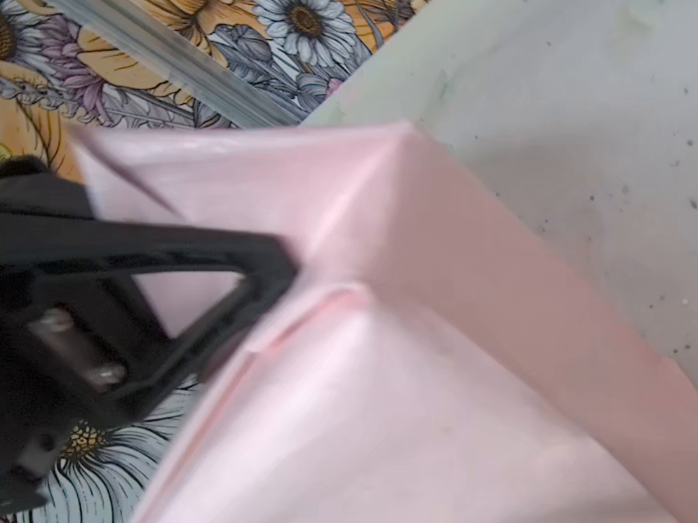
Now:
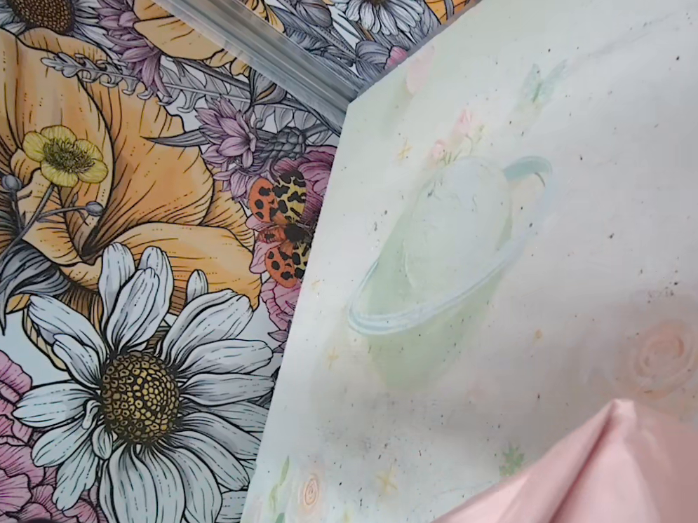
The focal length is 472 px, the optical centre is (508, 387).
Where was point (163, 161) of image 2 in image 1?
hidden
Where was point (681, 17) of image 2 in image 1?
[551, 12]
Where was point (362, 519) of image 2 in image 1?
hidden
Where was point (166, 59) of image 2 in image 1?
[109, 87]
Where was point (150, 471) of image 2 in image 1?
[75, 487]
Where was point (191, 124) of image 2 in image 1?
hidden
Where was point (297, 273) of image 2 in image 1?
hidden
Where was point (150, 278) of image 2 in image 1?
hidden
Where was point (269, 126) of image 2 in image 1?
hidden
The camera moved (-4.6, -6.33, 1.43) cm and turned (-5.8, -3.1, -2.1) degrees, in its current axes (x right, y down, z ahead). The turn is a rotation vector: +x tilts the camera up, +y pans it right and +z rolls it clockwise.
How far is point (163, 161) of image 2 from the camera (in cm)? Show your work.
Match in image 1: hidden, so can't triangulate
Estimated depth: about 57.0 cm
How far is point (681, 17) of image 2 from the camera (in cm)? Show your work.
Match in image 1: (551, 12)
Lens distortion: small, but non-square pixels can throw off triangulation
Estimated depth: about 27.5 cm
